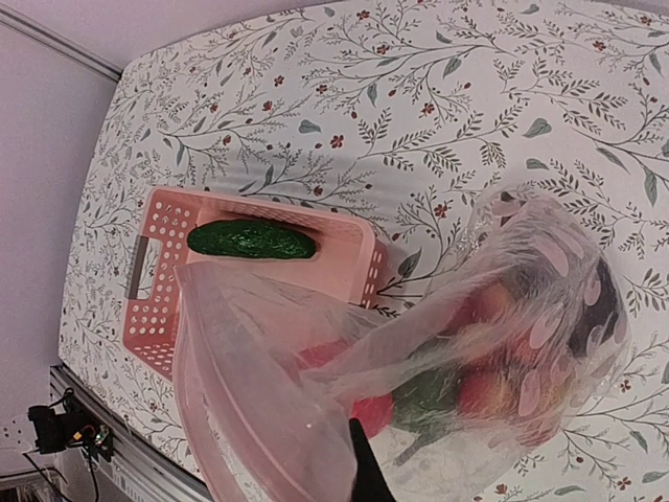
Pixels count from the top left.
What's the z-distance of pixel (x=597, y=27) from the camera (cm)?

Approximately 27.6 centimeters.

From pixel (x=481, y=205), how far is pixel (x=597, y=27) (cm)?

Approximately 27.1 centimeters.

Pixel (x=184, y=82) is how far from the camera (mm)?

Approximately 538 millimeters.

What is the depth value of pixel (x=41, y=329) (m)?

Approximately 0.615 meters.

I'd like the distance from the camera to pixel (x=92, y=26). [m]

Approximately 0.518 meters.

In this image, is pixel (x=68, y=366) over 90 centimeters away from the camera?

No.

